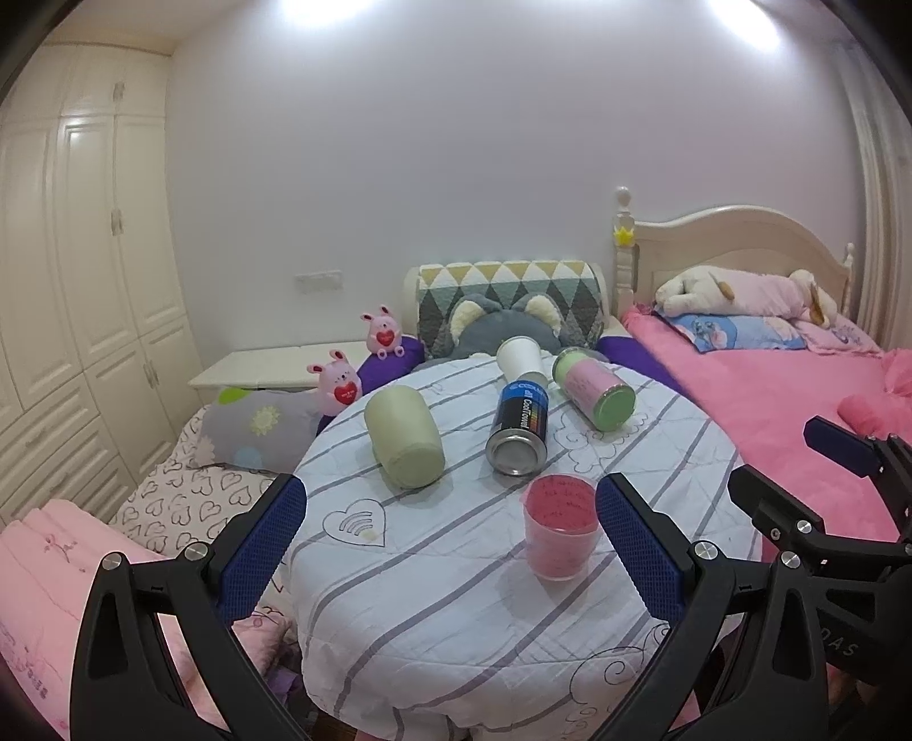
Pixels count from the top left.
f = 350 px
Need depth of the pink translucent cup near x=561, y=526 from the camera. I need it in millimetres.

approximately 226 mm

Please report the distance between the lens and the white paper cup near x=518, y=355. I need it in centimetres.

approximately 51.1 cm

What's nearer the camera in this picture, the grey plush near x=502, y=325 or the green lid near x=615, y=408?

the green lid

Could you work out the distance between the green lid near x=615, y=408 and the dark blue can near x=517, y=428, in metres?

approximately 0.147 m

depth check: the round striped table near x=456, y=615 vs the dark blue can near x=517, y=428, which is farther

the dark blue can

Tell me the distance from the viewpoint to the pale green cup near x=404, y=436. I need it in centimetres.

approximately 34.7 cm

